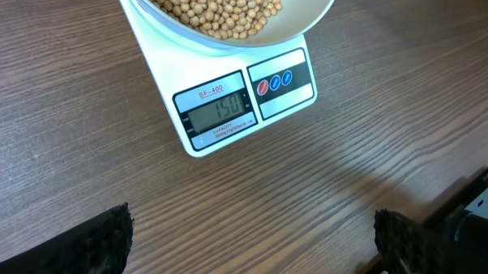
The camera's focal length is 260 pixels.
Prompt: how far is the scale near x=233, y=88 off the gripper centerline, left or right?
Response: 2.5 centimetres left

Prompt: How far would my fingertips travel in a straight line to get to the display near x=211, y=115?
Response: about 15.7 centimetres

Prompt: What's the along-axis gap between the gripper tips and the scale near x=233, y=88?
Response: about 16.4 centimetres

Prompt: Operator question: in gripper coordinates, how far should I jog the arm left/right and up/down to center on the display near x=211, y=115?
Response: 4.3 centimetres left, 2.2 centimetres down

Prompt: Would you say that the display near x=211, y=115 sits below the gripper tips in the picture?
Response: no

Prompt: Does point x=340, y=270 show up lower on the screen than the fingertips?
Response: yes

